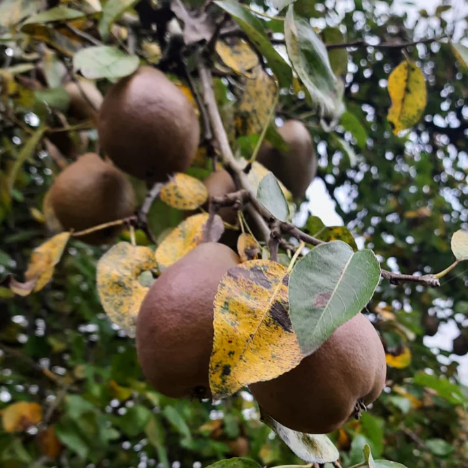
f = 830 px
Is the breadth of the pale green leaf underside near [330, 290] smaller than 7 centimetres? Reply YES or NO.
YES
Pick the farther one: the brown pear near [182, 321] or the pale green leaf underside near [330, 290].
The brown pear
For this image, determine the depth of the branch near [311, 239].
43.3 centimetres
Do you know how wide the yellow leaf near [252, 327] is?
3.8 centimetres
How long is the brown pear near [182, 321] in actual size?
8.2 centimetres
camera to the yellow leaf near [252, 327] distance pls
39.0 centimetres
